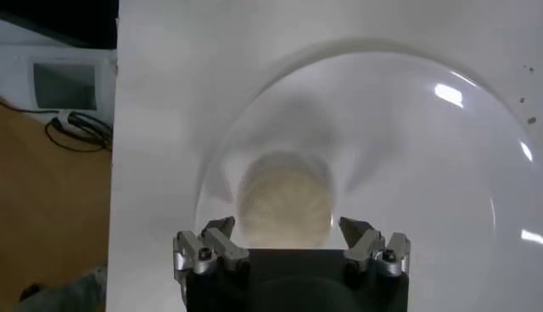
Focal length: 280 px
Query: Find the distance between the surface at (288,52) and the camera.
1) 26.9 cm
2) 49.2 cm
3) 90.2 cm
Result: 1
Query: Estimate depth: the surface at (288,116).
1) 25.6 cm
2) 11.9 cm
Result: 1
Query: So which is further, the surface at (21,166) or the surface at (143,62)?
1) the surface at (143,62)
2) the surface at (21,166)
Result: 2
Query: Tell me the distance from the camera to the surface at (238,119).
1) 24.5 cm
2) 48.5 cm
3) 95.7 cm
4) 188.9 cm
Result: 1
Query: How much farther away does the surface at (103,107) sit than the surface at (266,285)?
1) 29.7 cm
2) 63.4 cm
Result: 2
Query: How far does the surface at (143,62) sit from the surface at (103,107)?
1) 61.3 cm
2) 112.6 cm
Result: 1
